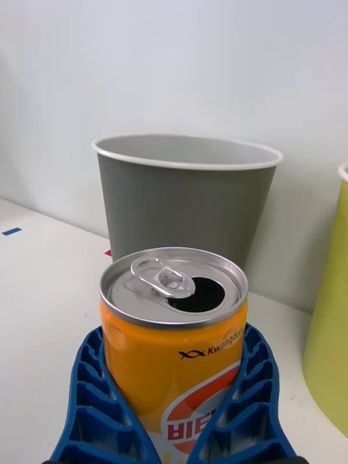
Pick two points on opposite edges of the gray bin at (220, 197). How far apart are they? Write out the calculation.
True span ≈ 16.8 cm
Edges: (103, 194), (263, 204)
Span in the image = √((263 - 103)² + (204 - 194)²) = 160 px
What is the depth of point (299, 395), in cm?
30.5
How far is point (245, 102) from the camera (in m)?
0.369
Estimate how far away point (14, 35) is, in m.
0.524
